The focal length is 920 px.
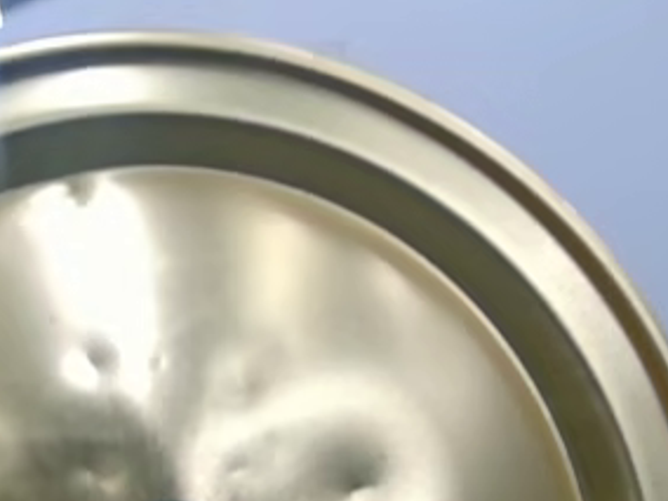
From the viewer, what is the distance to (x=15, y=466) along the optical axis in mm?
137

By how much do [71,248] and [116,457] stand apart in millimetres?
35

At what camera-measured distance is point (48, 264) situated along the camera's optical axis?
0.483 ft

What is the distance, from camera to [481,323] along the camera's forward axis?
0.154 m

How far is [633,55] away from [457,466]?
456 millimetres

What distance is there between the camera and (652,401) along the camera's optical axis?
0.145m

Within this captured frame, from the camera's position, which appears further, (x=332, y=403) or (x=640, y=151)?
(x=640, y=151)

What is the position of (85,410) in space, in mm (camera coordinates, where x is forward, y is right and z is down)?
(141, -39, 25)

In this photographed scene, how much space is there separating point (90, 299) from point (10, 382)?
18mm

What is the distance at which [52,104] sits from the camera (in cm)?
15.0

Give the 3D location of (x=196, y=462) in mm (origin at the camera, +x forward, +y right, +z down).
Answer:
(141, -22, 33)

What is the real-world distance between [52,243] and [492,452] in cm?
7.9

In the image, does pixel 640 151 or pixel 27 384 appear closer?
pixel 27 384

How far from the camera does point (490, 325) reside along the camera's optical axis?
0.504 ft

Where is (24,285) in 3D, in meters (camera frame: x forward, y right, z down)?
(0.146, -0.050, 0.006)

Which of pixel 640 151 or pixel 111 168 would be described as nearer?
pixel 111 168

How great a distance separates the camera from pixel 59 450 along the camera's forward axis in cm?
13.9

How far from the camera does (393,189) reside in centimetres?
15.4

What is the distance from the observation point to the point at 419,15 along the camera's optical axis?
1.857 ft

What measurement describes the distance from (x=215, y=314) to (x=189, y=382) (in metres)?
0.012

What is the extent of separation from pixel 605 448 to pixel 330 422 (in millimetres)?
43
